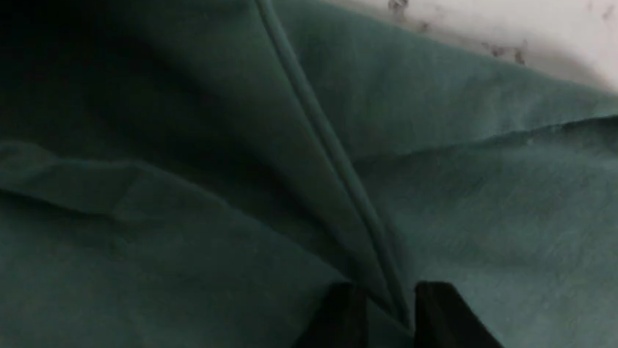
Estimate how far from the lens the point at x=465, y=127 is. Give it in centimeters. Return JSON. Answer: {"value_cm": 11.1}
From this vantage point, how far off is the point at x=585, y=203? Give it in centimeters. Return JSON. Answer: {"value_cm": 11.5}
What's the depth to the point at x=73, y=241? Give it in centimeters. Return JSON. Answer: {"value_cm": 11.2}
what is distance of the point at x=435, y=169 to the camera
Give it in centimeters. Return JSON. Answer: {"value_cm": 11.5}
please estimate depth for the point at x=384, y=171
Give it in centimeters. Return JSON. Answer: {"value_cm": 11.5}
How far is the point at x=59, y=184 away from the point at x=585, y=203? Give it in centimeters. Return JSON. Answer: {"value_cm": 8.9}
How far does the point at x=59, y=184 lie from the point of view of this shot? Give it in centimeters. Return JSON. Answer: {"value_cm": 11.1}
